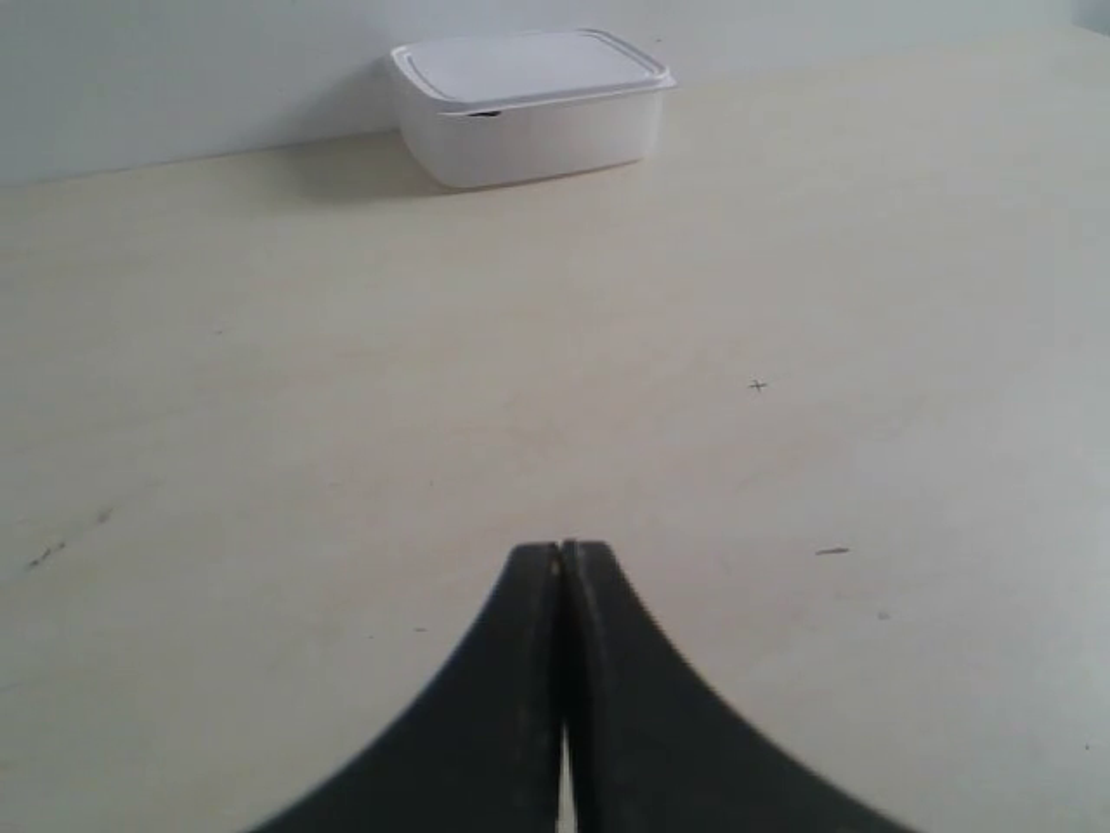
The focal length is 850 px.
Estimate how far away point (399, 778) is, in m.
0.065
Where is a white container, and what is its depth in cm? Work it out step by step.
Pixel: (510, 108)
Edges: (400, 120), (662, 91)
Span in pixels = √((662 - 400)² + (120 - 91)²) = 264 px
Physical span ≈ 18.9 cm
Distance from the camera = focal length × physical span / span in pixels = 850 × 18.9 / 264 = 60.9 cm
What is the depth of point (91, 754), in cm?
26.9
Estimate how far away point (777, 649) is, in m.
0.307
